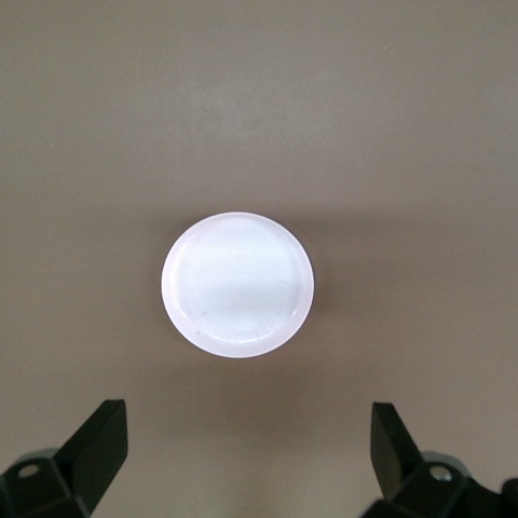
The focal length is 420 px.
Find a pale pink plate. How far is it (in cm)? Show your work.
Position in the image: (239, 285)
Opposite edges: (161, 284), (314, 284)
Apparent span = 314 - 161 = 153 px
True span ≈ 18.7 cm
Depth = focal length * true span / apparent span = 420 * 18.7 / 153 = 51.3 cm
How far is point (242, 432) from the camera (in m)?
0.58
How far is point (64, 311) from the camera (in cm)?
52.7
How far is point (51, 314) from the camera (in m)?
0.53
